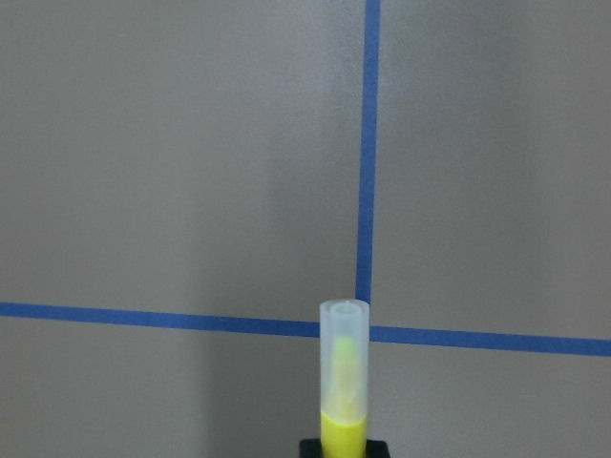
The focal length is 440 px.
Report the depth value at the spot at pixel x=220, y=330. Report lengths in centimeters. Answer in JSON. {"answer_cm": 29.9}
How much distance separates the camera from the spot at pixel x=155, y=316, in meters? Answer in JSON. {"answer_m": 0.305}
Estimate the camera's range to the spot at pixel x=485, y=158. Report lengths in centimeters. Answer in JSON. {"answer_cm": 28.2}
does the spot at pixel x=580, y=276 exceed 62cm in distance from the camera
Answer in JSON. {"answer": false}
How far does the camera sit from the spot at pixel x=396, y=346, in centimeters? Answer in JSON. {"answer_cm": 28.3}
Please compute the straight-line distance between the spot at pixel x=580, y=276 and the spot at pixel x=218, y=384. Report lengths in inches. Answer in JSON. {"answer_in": 9.6}
